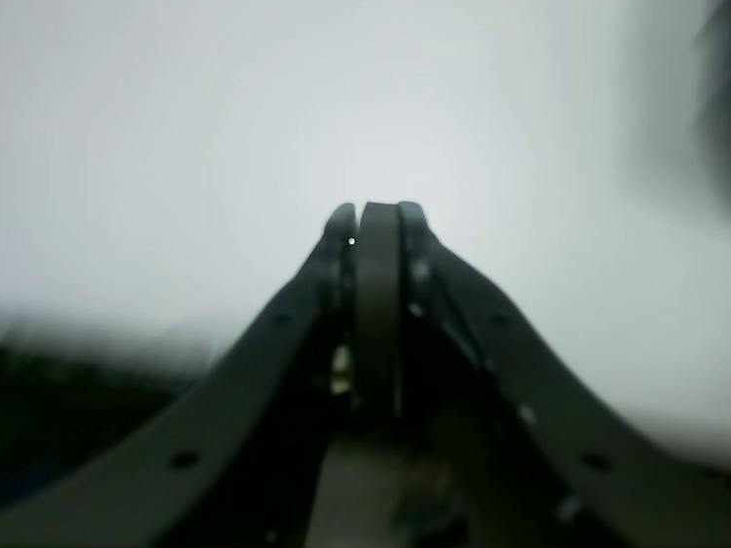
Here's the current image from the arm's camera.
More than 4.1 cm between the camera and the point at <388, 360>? Yes.
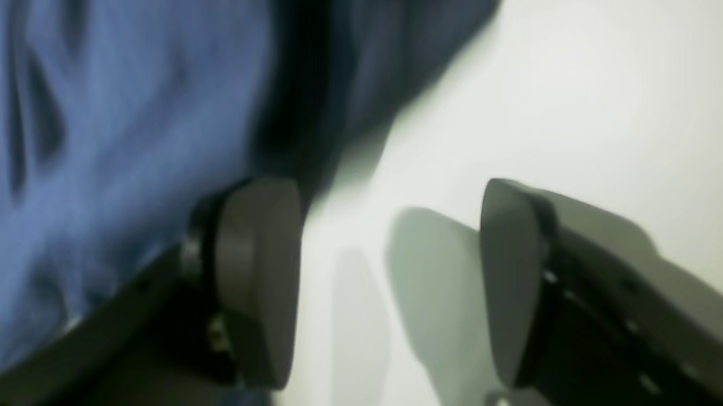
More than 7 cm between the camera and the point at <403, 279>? Yes.
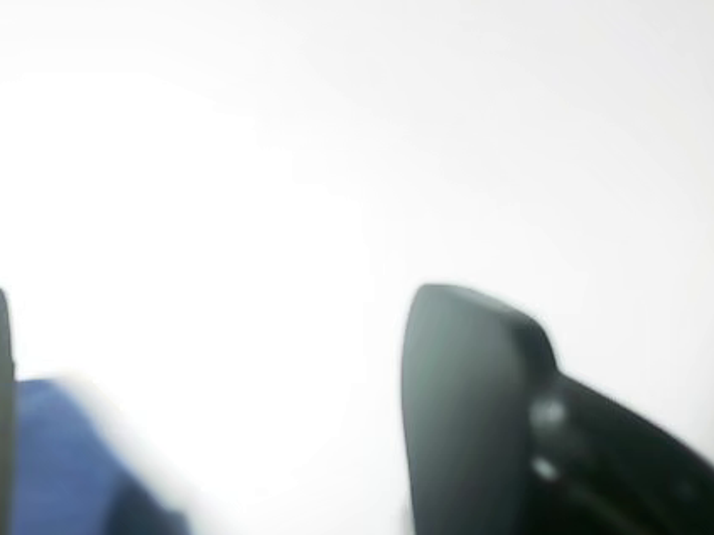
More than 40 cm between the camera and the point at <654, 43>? No.
